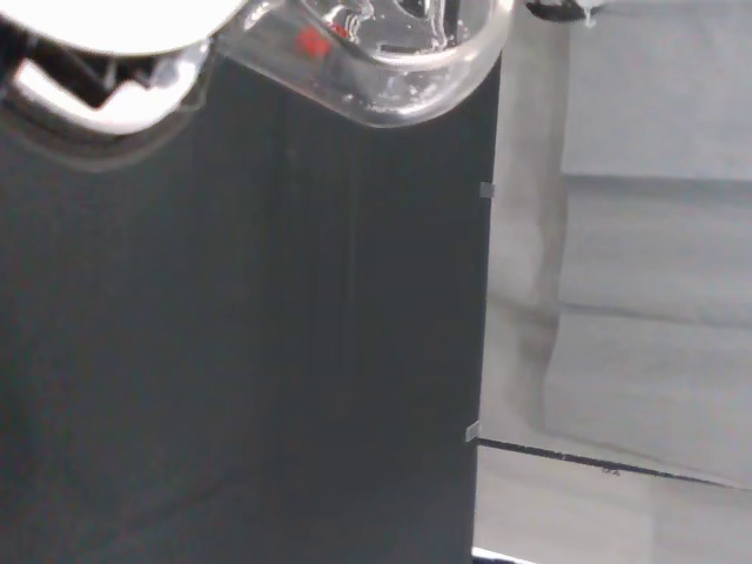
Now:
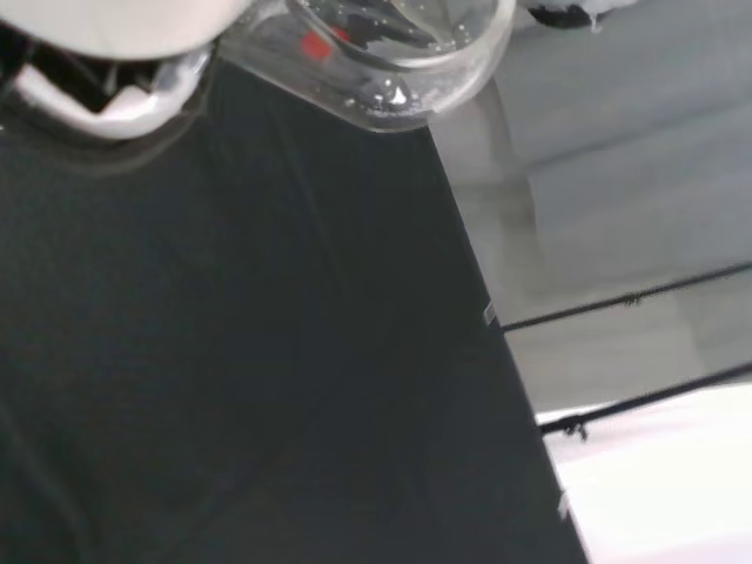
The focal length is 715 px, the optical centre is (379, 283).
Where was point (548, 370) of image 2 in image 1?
[504, 500]
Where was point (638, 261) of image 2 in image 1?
[631, 438]
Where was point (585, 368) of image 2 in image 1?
[540, 513]
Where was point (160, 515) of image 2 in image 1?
[84, 515]
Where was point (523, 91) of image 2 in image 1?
[588, 236]
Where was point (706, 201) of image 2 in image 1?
[718, 410]
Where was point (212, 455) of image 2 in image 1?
[157, 475]
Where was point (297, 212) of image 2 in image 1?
[336, 273]
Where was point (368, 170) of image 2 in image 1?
[416, 257]
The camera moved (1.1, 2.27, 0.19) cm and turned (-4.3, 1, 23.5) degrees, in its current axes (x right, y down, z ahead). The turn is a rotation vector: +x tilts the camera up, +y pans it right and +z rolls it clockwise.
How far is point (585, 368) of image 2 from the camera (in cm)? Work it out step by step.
In image 1: (540, 513)
Lens distortion: small
With the camera's turn undone = (540, 513) rotated by (4.3, -1, -23.5) degrees = (590, 377)
Shift in y = 377 − 368 = 9 px, too small to triangulate
Depth by eye ≈ 177.8 cm
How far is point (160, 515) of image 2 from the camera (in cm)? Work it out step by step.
In image 1: (84, 515)
Lens distortion: small
With the camera's turn undone = (84, 515) rotated by (4.3, -1, -23.5) degrees = (182, 557)
Shift in y = 557 − 515 = 42 px
Pixels from centre = 557 − 283 = 274 px
Depth = (focal length × move down − pixels from centre × move ahead) ÷ shift = (715 × 2.27 − 274 × 0.19) ÷ 42 = (1623.05 − 52.06) ÷ 42 = 1570.99 ÷ 42 = 37.4 cm
